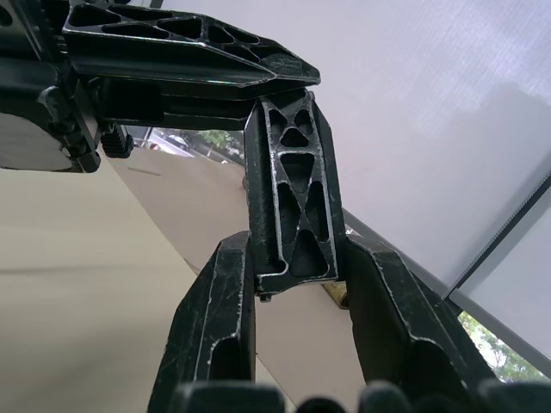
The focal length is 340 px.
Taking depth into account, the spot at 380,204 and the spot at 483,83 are 305 mm apart.
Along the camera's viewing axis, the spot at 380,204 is 729 mm out.
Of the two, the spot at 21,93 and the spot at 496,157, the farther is the spot at 496,157.
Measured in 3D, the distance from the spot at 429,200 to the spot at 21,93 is 706 mm.
